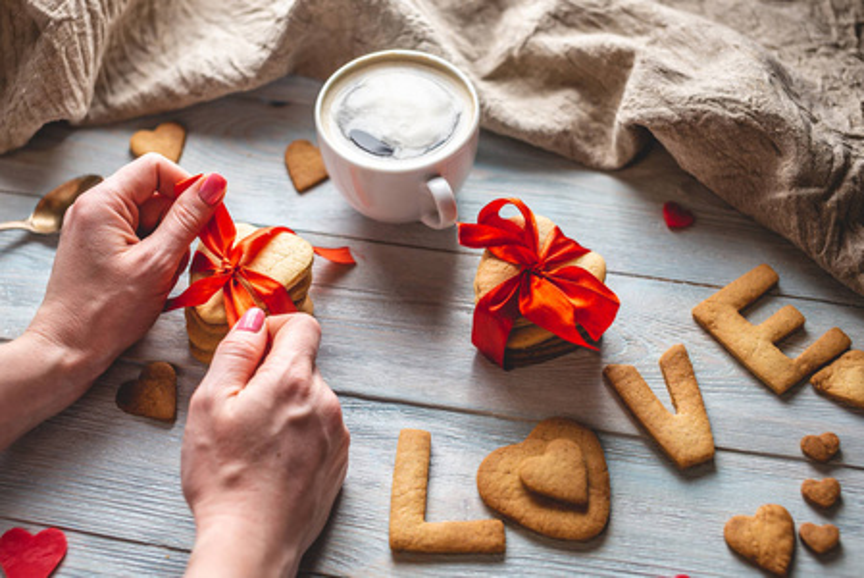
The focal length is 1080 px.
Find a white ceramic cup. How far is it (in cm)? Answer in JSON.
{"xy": [406, 174], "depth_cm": 57.7}
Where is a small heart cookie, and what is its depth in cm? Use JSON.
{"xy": [559, 472], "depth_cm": 55.3}
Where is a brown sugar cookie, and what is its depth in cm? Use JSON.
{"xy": [764, 332], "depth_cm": 60.4}
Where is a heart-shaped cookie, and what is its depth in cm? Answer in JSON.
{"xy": [535, 503], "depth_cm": 55.6}
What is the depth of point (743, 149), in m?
0.63
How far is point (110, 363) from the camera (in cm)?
59.6
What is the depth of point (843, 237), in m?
0.61
